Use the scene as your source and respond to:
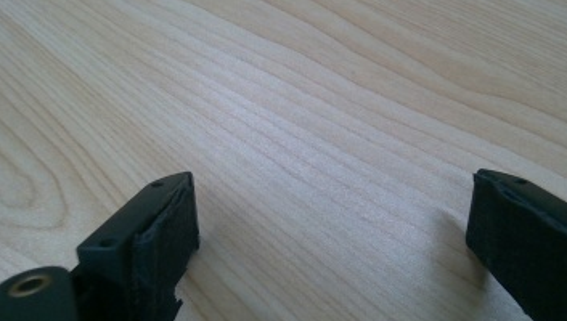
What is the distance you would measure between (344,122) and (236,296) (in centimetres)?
6.7

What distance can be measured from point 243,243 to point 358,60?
3.28 inches

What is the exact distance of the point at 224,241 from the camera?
0.342 ft

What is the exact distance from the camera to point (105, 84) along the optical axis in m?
0.136

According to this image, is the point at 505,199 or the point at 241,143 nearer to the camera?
the point at 505,199

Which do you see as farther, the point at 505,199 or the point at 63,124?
the point at 63,124

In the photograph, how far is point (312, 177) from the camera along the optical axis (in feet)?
0.370

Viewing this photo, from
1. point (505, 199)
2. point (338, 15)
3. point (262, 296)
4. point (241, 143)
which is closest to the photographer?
point (505, 199)

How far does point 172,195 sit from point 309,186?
4.8 cm

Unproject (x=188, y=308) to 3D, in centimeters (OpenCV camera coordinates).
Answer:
(-2.6, 4.0, 9.5)

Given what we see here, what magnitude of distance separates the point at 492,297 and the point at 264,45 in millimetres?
118

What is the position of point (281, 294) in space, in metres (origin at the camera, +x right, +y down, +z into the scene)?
(0.000, 0.037, 0.096)

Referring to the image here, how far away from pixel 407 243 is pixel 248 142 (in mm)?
61

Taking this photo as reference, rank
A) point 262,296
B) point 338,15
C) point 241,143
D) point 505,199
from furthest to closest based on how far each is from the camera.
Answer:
point 338,15, point 241,143, point 262,296, point 505,199

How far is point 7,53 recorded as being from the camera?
14.6 cm

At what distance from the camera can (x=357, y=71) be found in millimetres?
134

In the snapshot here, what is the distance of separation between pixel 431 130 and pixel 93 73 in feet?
0.422

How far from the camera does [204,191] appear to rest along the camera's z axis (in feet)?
0.369

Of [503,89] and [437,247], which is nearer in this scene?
[437,247]

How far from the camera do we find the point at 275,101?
12.8 cm

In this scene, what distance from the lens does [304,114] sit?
0.411ft

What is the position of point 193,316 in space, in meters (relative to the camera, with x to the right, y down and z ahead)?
(-0.024, 0.042, 0.094)

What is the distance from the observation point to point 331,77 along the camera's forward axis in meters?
0.133
